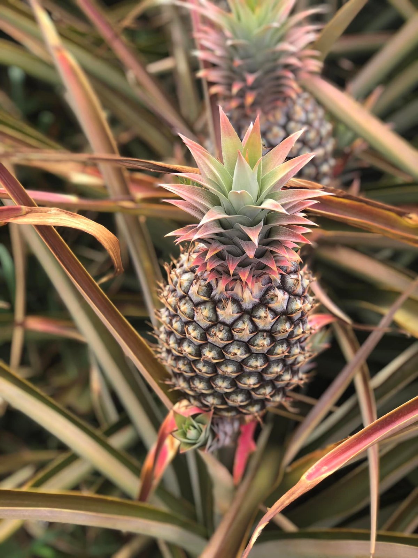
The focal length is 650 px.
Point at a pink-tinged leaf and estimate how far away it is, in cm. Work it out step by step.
Pixel: (163, 450)
Edge pixels: (139, 500), (185, 399)
Size in pixels = √((185 − 139)² + (500 − 399)²) = 111 px
True size ≈ 9.7 cm
Distance from the camera = focal length × true size / size in pixels = 650 × 9.7 / 111 = 56.8 cm
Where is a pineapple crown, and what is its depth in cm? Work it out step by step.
Pixel: (244, 206)
Edge pixels: (244, 283), (257, 118)
Size in pixels = √((257 − 244)² + (283 − 118)²) = 166 px
True size ≈ 12.4 cm
Distance from the camera = focal length × true size / size in pixels = 650 × 12.4 / 166 = 48.6 cm
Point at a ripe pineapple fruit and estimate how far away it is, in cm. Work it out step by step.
Pixel: (239, 278)
Edge pixels: (228, 416), (257, 119)
Size in pixels = √((257 − 228)² + (416 − 119)²) = 298 px
True size ≈ 22.6 cm
Distance from the camera = focal length × true size / size in pixels = 650 × 22.6 / 298 = 49.3 cm
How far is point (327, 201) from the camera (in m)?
0.56
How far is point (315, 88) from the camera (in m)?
0.70
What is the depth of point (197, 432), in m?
0.53
